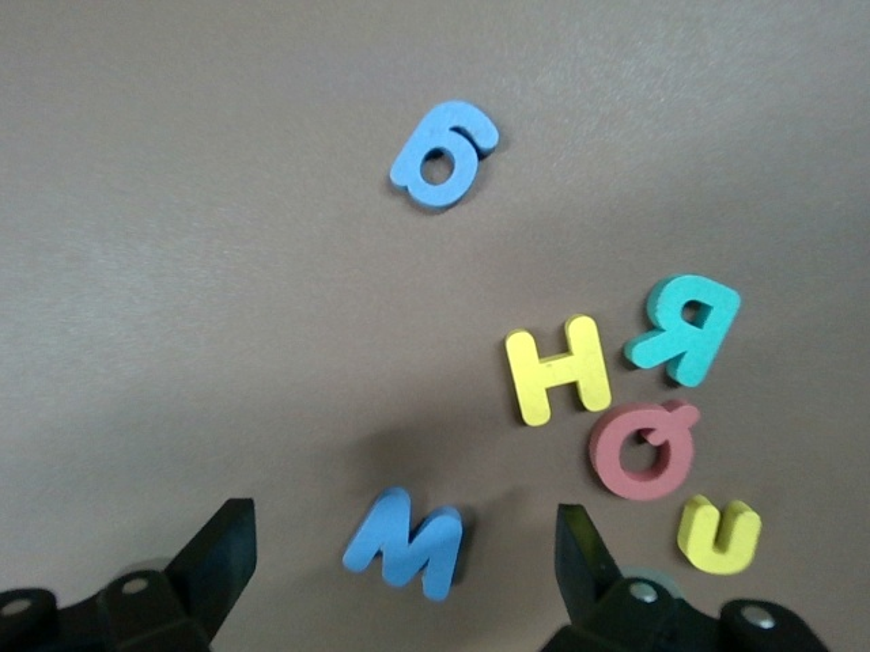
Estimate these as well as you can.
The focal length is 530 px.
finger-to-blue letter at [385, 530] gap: 1.8 centimetres
